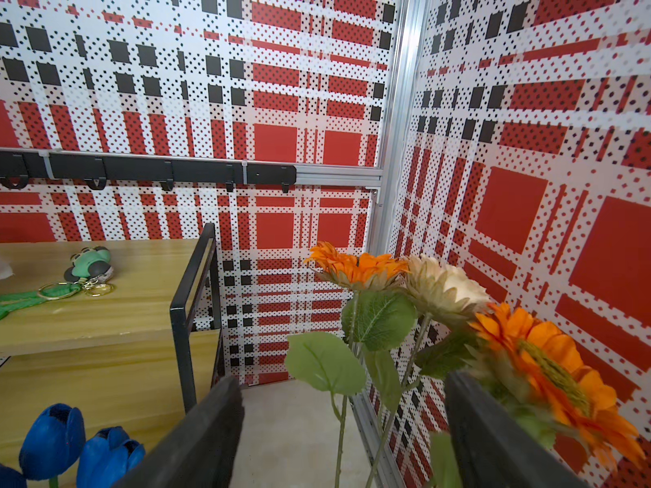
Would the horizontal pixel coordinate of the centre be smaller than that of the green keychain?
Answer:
No
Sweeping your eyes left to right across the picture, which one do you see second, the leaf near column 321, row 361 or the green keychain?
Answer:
The leaf
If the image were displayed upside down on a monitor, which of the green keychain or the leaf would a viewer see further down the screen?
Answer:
The green keychain
